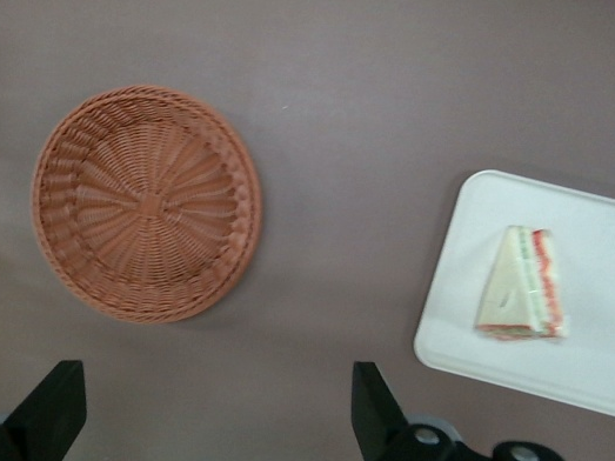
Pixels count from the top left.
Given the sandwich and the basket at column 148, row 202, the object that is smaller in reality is the sandwich.
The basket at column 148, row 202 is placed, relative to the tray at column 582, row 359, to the left in this shot.
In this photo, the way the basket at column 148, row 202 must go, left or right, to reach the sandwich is right.
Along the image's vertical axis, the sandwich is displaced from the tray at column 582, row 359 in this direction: up.
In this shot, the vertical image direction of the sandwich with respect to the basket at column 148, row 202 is down.
